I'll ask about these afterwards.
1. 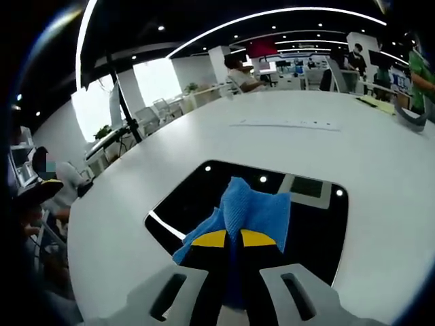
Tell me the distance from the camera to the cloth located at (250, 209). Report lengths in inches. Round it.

5

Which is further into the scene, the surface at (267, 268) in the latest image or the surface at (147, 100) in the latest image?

surface at (147, 100) in the latest image

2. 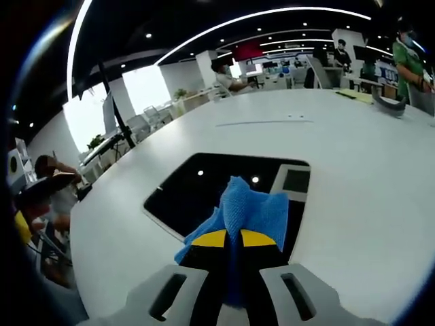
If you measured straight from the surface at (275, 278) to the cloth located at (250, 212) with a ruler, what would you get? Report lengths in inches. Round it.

3

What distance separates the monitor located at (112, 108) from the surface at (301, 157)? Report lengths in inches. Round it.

32

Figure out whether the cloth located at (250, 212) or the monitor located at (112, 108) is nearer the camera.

cloth

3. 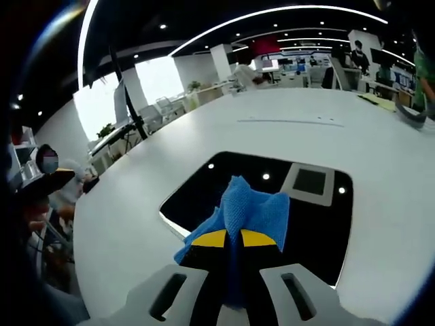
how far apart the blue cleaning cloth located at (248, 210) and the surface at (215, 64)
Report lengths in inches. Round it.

254

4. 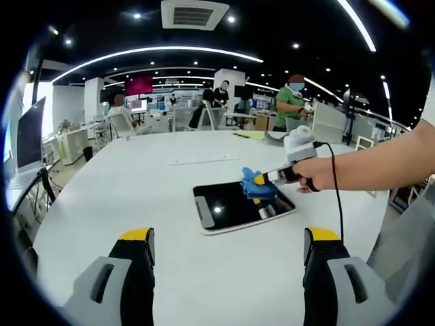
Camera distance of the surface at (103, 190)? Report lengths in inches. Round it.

12

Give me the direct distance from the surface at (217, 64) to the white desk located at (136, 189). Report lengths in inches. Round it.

245

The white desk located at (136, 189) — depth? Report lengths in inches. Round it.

14

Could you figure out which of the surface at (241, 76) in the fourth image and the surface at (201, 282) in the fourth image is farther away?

surface at (241, 76) in the fourth image

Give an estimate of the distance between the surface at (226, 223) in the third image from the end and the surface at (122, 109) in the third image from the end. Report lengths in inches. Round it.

193

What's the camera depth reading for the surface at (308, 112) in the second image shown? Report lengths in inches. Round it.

14

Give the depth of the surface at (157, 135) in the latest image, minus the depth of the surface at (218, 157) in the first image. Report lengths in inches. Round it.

27

